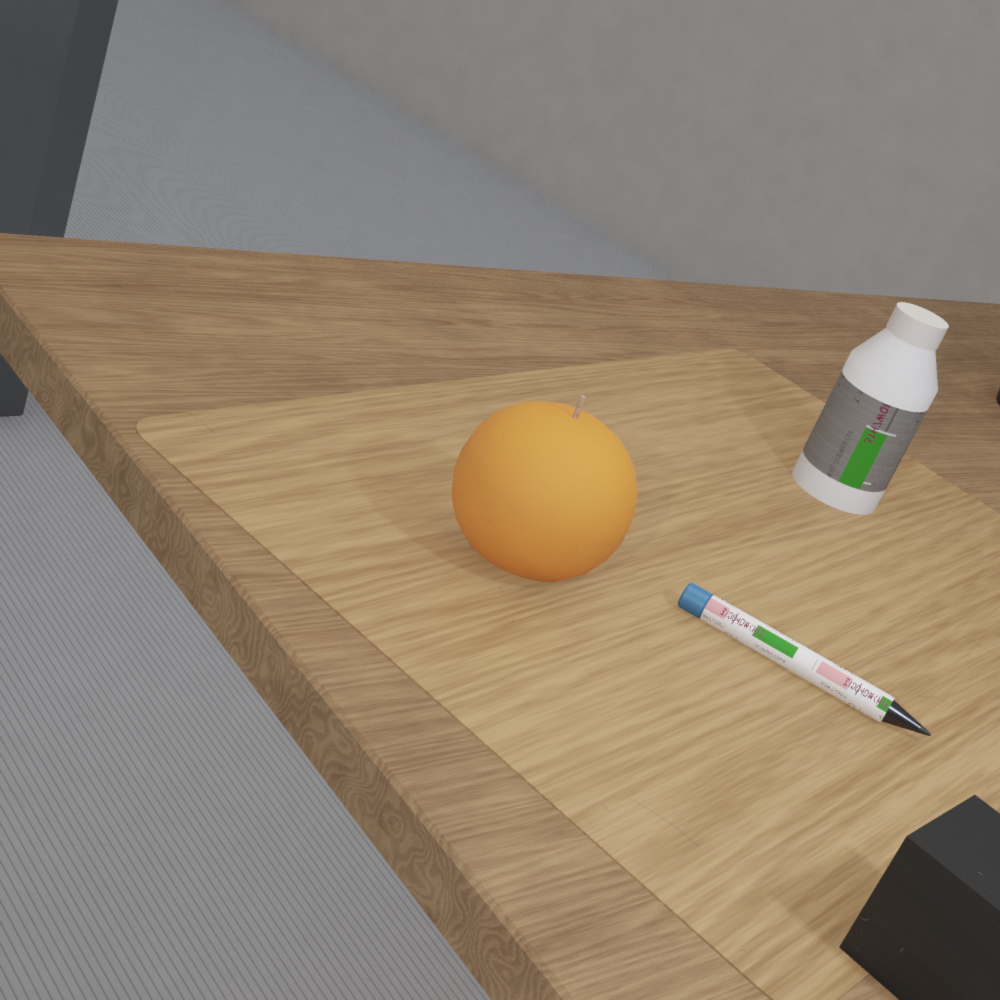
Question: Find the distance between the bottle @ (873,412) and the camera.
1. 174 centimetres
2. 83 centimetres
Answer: 2

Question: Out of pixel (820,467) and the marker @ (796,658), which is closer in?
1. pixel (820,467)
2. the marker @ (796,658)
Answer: 2

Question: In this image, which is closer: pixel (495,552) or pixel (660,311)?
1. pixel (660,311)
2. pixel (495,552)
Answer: 2

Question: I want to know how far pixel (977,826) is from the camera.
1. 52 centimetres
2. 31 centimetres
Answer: 1

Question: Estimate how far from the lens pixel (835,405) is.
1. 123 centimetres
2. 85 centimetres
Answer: 2

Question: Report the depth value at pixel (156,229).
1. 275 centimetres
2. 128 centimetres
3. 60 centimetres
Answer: 1

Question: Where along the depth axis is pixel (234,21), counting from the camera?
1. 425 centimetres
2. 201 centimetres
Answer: 1

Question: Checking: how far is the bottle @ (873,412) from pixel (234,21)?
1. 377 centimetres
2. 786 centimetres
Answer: 1

